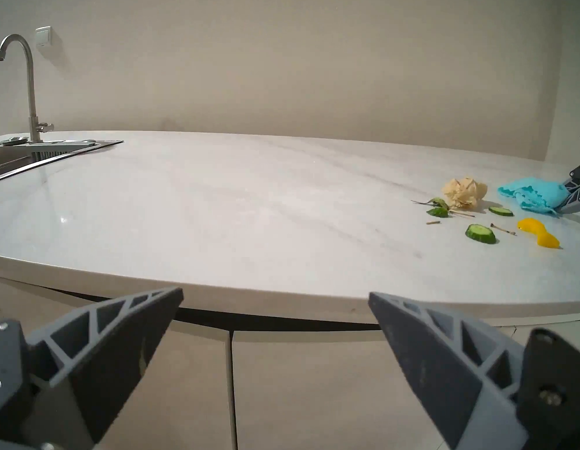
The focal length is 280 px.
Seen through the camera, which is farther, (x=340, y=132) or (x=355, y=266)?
(x=340, y=132)

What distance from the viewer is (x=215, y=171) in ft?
1.440

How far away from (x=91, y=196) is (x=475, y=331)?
37.3 cm

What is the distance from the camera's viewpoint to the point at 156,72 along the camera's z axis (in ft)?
3.092

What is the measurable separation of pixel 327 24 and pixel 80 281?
107.3 cm

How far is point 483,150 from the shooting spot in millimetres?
1112

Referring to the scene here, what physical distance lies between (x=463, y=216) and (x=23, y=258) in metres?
0.432

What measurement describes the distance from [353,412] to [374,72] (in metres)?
1.078

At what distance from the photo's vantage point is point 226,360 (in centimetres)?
17.4

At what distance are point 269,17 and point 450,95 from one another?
0.733m

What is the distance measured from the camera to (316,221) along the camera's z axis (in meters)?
0.282

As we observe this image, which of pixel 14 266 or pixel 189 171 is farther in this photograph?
pixel 189 171

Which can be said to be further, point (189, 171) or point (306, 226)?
point (189, 171)

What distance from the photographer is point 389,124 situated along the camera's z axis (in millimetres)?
1059

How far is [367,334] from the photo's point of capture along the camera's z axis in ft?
0.564

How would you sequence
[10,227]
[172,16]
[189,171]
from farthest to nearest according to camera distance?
[172,16] > [189,171] > [10,227]

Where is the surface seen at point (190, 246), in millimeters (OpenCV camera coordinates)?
(-78, 18, 219)

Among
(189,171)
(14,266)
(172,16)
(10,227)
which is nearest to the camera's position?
(14,266)

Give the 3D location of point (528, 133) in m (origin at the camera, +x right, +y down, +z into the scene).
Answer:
(1.040, -0.388, 1.084)

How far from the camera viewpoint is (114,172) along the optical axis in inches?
16.08

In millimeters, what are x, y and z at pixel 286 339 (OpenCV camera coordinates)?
(-2, 71, 174)

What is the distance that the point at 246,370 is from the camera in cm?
17.8

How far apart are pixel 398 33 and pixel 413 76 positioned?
6.44 inches
